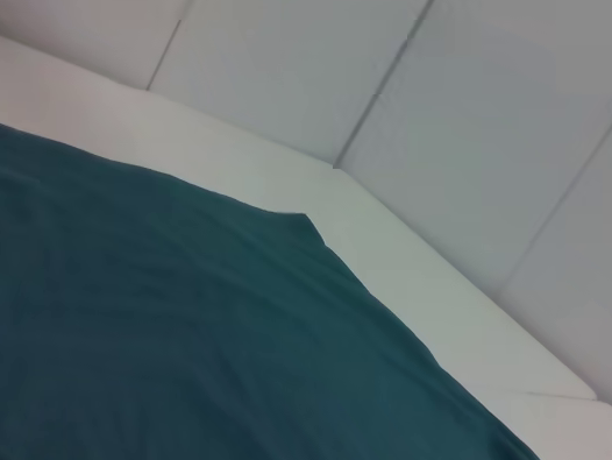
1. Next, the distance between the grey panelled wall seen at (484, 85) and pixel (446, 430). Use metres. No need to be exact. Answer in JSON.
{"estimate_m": 0.67}
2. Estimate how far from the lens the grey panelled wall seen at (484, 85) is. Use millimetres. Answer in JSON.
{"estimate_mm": 1057}
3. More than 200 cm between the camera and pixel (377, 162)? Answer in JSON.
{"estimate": false}
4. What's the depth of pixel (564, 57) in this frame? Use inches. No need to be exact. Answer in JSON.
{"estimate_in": 38}
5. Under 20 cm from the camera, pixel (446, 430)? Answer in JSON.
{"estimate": false}
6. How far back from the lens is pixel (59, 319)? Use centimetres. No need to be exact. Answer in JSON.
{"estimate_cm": 39}
